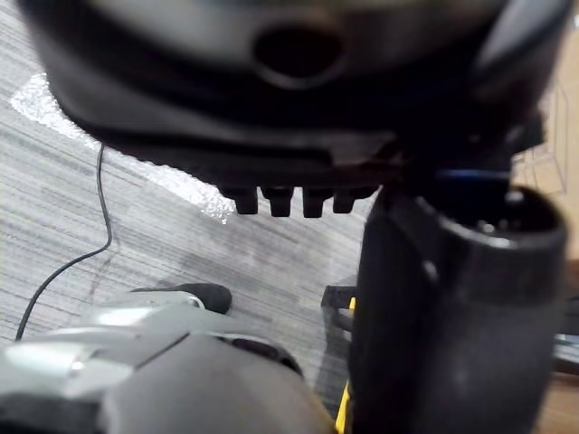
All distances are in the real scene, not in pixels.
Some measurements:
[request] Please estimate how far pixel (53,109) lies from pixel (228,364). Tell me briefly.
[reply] That's roughly 69.7 cm.
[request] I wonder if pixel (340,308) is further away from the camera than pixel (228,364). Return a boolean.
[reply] True
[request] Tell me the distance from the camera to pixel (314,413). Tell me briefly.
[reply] The camera is 9.3 cm from pixel (314,413).
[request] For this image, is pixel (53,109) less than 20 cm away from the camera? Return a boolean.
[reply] False
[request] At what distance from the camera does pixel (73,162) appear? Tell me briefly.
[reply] Its depth is about 52.9 cm.
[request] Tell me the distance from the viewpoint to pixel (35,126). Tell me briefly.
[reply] Roughly 51.2 cm from the viewpoint.
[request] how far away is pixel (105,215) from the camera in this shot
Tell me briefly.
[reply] Looks like 53.7 cm.
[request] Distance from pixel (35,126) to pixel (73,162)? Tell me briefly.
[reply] About 9.4 cm, straight-line.
